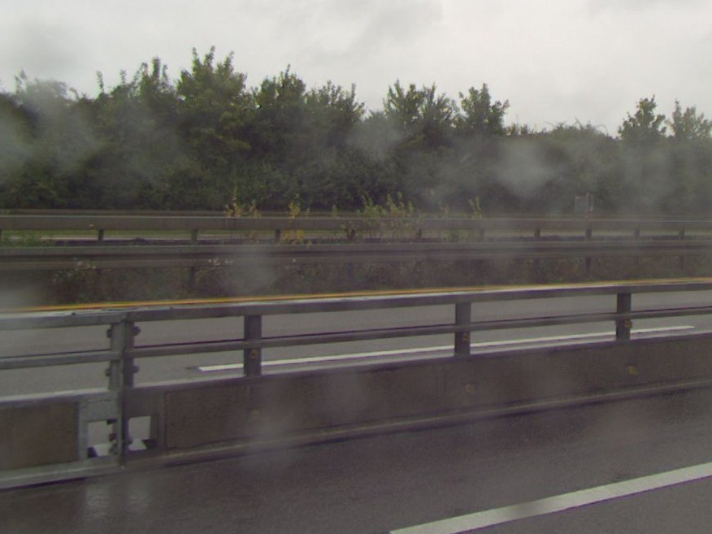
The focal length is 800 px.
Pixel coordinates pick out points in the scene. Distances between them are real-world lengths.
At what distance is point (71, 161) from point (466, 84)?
2287 centimetres

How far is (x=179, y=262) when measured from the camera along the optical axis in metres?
12.9

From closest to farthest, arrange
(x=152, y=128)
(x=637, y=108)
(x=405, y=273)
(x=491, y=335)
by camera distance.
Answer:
(x=491, y=335) < (x=405, y=273) < (x=152, y=128) < (x=637, y=108)

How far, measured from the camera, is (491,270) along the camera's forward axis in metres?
14.6

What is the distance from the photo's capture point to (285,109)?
40.3 meters

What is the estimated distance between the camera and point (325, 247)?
43.3 feet

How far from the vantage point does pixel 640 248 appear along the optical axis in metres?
16.0

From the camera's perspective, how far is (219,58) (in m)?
39.8

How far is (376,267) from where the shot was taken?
1380 cm

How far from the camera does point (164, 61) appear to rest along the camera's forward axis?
3984cm

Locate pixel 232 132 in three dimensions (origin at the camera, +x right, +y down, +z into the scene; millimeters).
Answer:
(-5859, -6248, 38622)

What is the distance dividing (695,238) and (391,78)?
96.5ft

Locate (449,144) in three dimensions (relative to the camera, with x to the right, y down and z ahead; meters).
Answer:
(5.19, -6.53, 43.80)

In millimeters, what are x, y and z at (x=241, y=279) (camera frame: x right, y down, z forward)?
(-1778, 171, 12907)

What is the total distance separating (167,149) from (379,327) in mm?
30719

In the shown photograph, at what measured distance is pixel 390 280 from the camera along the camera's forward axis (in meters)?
13.6

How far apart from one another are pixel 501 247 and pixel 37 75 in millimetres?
29688

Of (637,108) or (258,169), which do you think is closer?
(258,169)

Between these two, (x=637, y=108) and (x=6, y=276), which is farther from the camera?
(x=637, y=108)

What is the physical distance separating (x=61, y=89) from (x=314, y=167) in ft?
40.3

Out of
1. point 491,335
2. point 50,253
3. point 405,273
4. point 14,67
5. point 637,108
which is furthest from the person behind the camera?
point 637,108

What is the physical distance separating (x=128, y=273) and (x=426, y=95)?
34.6 meters

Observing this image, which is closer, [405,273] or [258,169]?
[405,273]
